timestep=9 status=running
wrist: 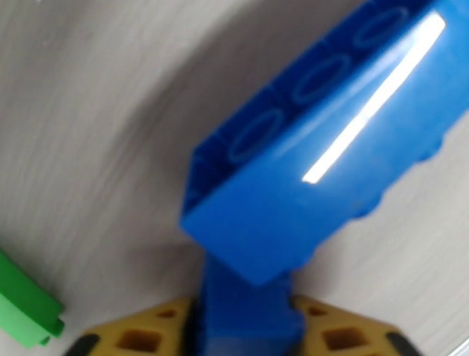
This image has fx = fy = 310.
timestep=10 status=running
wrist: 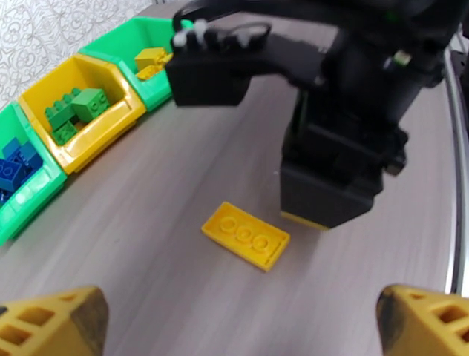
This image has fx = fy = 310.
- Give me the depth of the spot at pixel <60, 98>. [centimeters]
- approx. 40.1 centimeters
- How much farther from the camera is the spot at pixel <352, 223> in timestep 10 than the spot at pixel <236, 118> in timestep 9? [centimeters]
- 17.3 centimeters
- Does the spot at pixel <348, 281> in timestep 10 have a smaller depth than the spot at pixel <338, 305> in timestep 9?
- no
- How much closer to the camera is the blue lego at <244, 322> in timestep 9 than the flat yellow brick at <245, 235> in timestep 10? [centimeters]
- 18.3 centimeters
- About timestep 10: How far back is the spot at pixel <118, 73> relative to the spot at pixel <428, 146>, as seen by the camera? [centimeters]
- approx. 5.9 centimeters
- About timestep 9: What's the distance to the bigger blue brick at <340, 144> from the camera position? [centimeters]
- approx. 4.0 centimeters
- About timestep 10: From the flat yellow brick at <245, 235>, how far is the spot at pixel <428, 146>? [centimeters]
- approx. 20.5 centimeters
